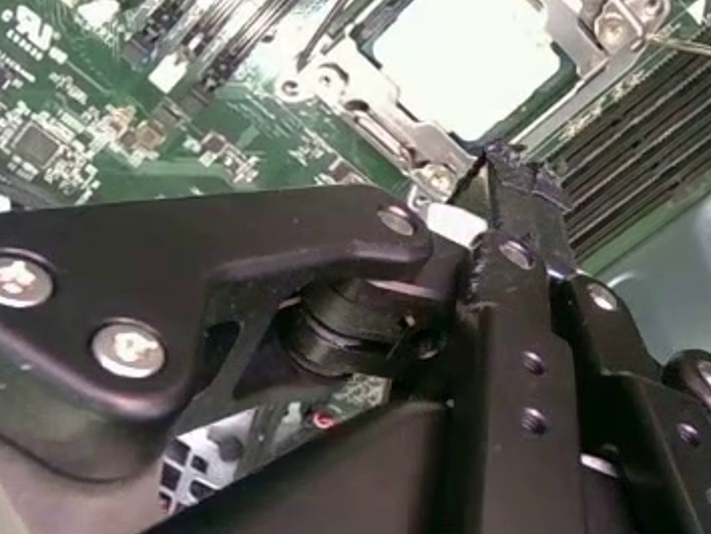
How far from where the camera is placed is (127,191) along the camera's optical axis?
0.897 feet

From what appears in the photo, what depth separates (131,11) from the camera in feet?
0.755

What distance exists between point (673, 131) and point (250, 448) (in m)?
0.217

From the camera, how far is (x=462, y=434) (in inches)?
3.12

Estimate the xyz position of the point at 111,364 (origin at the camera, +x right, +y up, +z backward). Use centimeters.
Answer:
(-2.0, -0.8, -7.0)

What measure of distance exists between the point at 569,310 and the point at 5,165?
0.706 ft

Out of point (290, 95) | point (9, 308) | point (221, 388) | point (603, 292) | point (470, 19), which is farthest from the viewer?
point (290, 95)

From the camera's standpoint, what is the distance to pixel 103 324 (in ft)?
0.242

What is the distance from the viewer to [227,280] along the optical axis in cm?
8.8

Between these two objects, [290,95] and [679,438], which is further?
[290,95]

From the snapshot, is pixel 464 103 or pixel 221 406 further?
pixel 464 103

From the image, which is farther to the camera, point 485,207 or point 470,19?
point 470,19

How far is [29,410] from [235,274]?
0.027m

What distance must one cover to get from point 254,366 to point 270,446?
25.5cm

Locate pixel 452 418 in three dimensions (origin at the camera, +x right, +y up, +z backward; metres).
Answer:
(0.010, -0.016, -0.084)

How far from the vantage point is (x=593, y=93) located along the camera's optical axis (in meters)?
0.231

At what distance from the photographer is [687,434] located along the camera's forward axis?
9.0 cm

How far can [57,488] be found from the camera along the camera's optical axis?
7.0 cm

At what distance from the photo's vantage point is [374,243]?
0.346 feet

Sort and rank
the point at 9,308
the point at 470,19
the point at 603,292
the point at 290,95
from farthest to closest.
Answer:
the point at 290,95 → the point at 470,19 → the point at 603,292 → the point at 9,308

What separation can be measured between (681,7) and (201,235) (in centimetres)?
18.0

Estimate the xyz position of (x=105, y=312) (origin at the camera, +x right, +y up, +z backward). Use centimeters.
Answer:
(-2.2, -0.4, -7.5)

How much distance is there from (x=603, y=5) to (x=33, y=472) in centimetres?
19.7
